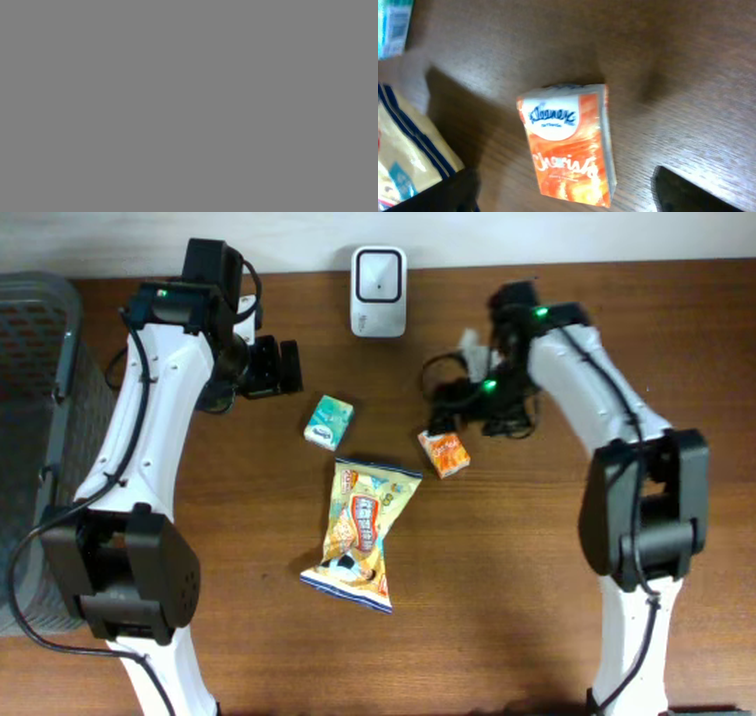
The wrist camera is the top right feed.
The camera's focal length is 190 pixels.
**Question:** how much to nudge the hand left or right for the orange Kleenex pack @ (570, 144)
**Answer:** 0.3 cm right

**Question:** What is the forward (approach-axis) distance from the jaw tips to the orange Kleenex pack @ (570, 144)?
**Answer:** 1.5 cm

